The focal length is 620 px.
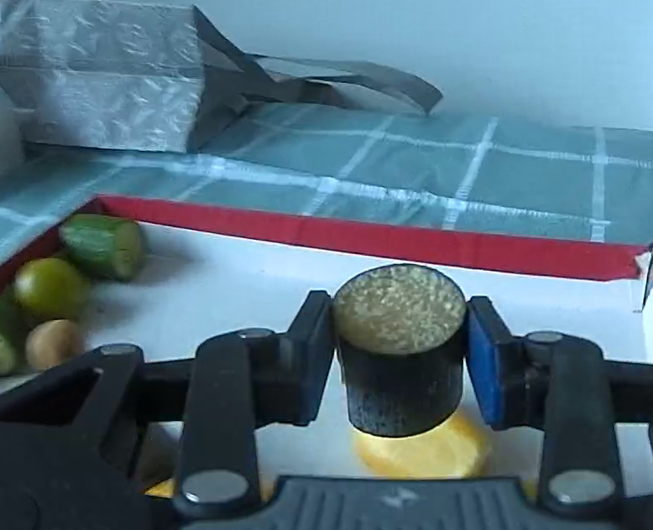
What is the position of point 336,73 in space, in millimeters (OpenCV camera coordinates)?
(7, -166, 529)

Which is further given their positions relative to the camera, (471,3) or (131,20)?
(471,3)

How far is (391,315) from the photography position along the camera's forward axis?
12.8cm

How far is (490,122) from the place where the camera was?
0.513 meters

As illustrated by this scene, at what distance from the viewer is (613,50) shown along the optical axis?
595 millimetres

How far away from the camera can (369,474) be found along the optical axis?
0.727 feet

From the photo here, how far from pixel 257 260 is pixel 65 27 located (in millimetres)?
305

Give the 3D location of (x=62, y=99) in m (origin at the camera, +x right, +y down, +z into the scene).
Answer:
(-0.232, -0.134, 0.496)

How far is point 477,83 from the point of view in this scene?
2.211 ft

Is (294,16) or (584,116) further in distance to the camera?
(294,16)

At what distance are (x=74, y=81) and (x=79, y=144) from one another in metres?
0.054

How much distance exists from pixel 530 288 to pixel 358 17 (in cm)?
49.9

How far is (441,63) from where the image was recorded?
67.8 cm

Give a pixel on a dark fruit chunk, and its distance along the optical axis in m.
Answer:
(400, 348), 0.122 m

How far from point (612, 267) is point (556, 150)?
0.211 meters

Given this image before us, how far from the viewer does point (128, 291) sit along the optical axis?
32.8 cm

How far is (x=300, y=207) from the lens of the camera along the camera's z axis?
1.324 feet

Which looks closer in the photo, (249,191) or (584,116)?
(249,191)
